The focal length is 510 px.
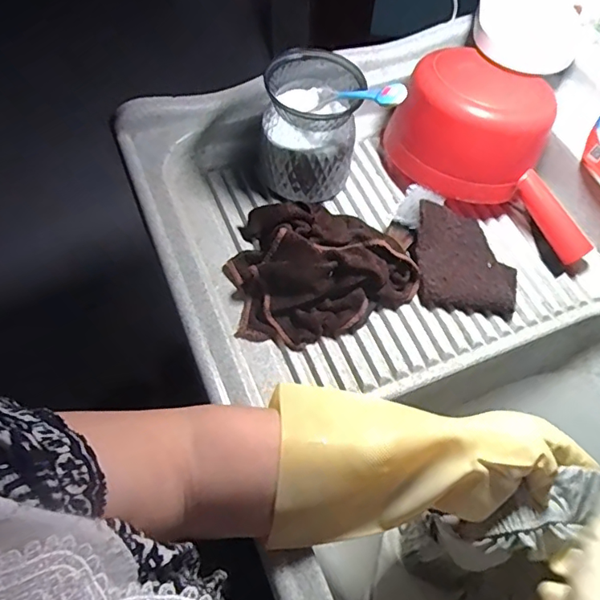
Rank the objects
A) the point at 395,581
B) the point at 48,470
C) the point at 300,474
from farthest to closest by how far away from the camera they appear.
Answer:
the point at 395,581, the point at 300,474, the point at 48,470

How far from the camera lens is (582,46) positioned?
59.4 centimetres

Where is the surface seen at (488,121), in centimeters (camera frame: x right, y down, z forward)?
(19.7, -18.6, 52.0)

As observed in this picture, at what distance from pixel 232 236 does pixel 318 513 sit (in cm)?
29.4

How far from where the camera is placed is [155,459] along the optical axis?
1.030 feet

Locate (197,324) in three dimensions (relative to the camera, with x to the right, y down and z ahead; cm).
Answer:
(-9.2, 2.2, 45.6)

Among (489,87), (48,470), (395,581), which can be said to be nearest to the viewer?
(48,470)

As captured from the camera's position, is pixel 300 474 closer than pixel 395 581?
Yes

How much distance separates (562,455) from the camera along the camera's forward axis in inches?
16.97

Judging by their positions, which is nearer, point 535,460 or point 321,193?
point 535,460

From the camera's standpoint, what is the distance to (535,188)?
55.9 centimetres

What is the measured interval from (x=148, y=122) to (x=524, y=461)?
49.5 centimetres

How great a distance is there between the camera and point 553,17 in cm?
60.1

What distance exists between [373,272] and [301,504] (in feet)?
0.736

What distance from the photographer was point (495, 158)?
20.67 inches

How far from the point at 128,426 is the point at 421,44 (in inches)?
21.89

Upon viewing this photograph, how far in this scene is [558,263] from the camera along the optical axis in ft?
1.850

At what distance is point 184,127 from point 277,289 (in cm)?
23.2

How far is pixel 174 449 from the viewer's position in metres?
0.326

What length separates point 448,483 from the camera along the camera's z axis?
0.378 meters

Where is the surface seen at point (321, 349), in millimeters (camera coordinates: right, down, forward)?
(21, 48, 493)

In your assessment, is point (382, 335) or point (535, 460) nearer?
point (535, 460)

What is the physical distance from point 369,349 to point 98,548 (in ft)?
1.036
